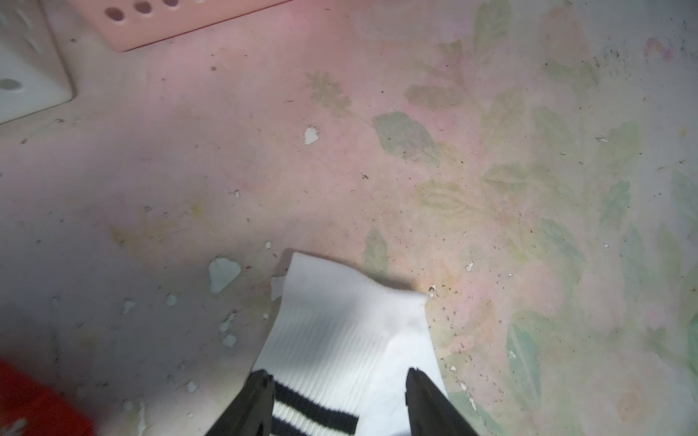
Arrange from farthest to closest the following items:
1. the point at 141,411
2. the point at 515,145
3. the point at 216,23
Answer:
the point at 515,145 → the point at 216,23 → the point at 141,411

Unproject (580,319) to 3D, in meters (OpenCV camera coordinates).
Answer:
(0.175, 0.059, 0.178)

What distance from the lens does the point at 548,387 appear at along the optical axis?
17.0 cm

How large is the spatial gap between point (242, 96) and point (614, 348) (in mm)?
312

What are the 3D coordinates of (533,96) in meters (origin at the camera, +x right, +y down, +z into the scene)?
(0.148, -0.099, 0.188)

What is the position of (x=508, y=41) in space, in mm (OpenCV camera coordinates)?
(130, -139, 188)

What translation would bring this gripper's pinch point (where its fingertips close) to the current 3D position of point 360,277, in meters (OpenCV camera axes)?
(0.012, -0.024, 0.062)

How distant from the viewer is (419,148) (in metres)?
0.171

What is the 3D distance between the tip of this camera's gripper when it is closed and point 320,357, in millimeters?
59

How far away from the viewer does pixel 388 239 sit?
0.162 metres

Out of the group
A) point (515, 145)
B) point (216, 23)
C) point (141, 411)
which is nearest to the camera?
point (141, 411)

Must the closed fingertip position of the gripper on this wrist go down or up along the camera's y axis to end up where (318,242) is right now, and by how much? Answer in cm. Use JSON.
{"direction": "up", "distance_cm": 4.5}

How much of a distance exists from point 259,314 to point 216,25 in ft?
0.571

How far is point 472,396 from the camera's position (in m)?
0.162

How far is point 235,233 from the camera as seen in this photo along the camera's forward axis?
0.149 meters

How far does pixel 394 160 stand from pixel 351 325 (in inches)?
4.17

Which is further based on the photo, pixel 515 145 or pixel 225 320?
pixel 515 145

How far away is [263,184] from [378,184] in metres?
0.075

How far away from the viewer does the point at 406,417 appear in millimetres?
153

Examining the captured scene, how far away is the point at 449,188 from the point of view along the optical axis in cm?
17.2

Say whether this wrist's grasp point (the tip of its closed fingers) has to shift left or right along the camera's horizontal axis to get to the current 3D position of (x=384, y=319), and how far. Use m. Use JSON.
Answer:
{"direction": "right", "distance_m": 0.028}

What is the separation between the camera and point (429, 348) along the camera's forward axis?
0.515 feet

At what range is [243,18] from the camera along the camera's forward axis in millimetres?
160

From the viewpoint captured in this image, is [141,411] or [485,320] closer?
[141,411]

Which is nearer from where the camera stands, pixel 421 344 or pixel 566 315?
pixel 421 344

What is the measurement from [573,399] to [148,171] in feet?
1.035

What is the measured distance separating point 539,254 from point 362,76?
0.572 ft
